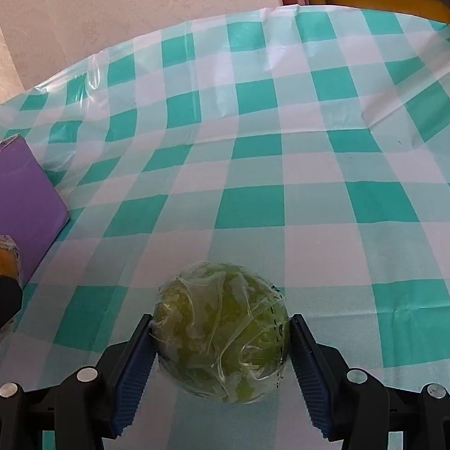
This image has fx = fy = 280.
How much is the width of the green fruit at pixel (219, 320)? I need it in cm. 5.3
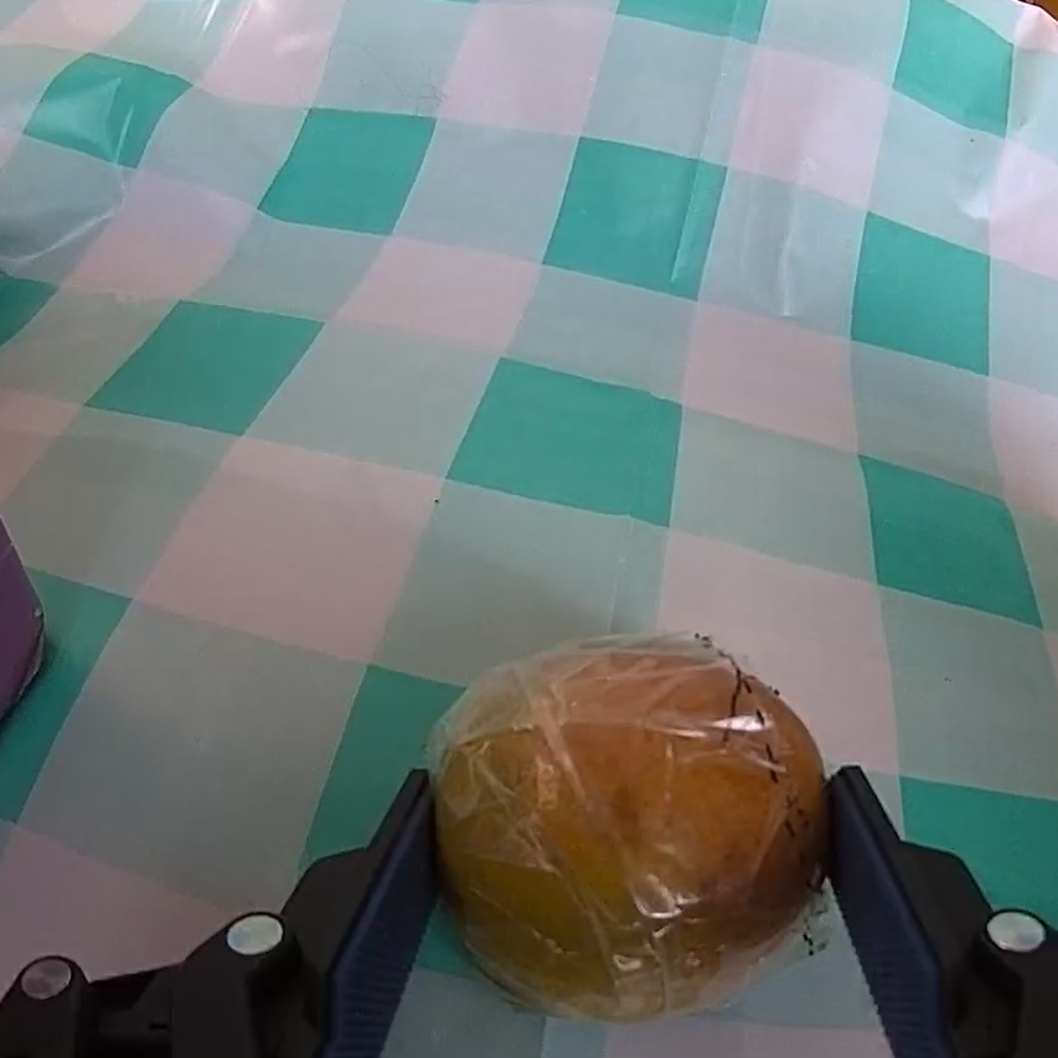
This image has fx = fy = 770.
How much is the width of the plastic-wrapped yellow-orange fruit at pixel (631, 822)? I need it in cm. 5.4
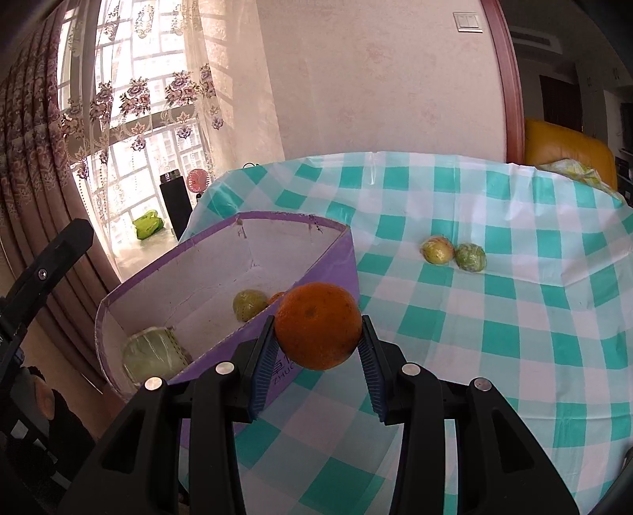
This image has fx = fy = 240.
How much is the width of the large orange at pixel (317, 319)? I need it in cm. 3.9
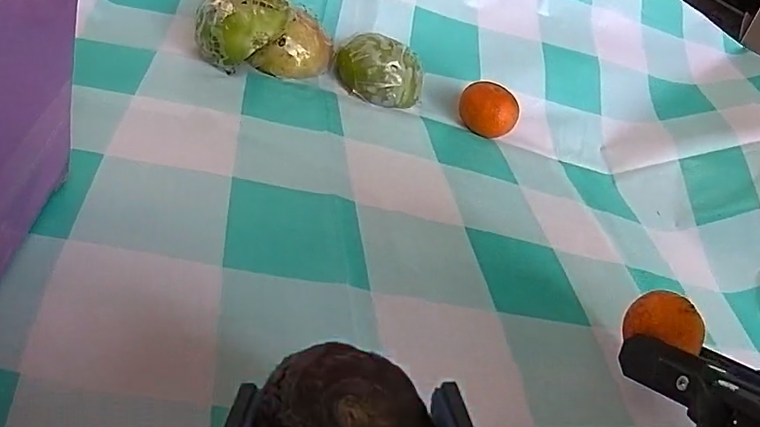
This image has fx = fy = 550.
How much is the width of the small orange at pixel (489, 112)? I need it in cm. 4.1
